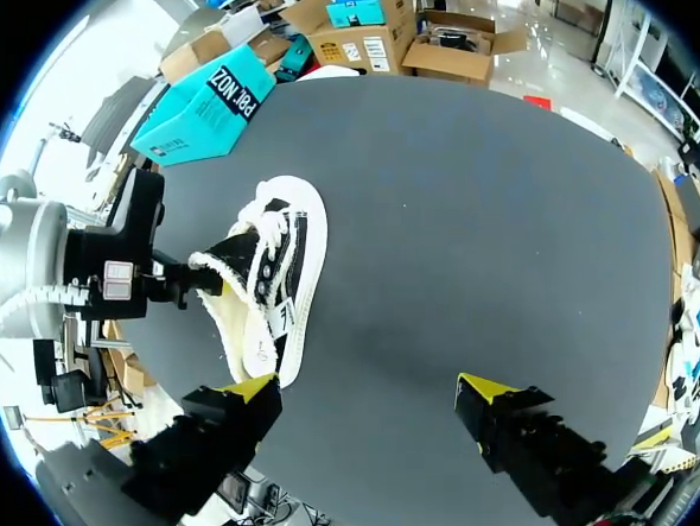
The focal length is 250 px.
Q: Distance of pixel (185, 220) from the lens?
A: 41.8 cm.
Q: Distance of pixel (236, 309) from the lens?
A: 25.2 cm.
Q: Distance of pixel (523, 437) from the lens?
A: 4.3 cm.
